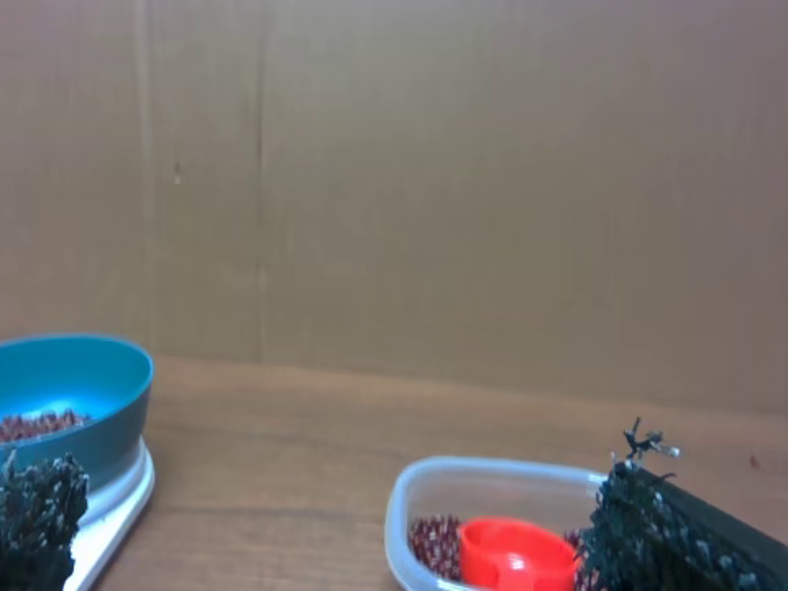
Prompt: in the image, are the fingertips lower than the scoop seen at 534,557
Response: No.

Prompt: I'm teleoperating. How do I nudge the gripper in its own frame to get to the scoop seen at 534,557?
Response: Move 111 mm to the right, 202 mm down and 150 mm forward.

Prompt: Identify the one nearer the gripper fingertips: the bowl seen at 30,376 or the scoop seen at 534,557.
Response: The scoop is the nearer one.

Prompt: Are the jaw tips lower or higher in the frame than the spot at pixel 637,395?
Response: The jaw tips are lower in the frame.

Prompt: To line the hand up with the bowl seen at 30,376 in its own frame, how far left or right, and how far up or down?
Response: Aligning the claw with the bowl seen at 30,376 in the tool frame takes 263 mm to the left and 174 mm down.

